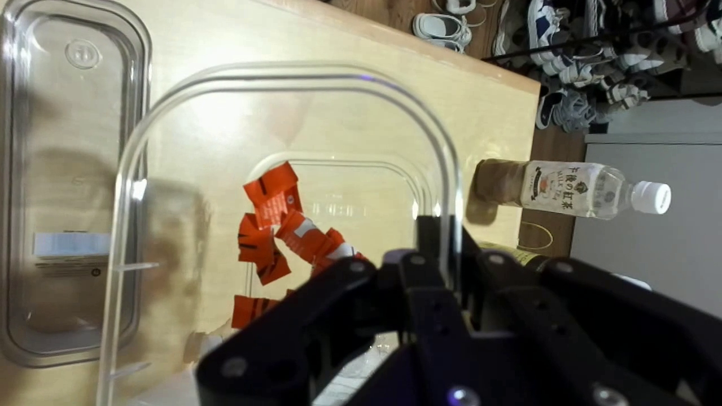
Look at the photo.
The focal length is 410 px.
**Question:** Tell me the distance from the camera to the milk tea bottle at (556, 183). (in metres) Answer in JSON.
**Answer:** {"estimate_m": 0.46}

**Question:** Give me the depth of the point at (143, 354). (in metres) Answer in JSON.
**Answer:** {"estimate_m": 0.37}

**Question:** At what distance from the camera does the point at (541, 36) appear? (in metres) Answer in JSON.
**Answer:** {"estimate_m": 1.49}

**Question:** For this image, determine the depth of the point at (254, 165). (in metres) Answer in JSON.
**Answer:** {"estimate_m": 0.40}

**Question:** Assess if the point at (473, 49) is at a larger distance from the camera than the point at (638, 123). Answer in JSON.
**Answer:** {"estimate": false}

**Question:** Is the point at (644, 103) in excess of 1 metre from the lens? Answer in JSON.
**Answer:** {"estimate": true}

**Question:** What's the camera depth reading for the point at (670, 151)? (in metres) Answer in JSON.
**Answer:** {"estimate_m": 1.79}

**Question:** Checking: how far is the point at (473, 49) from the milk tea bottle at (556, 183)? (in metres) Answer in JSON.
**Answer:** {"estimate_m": 1.27}

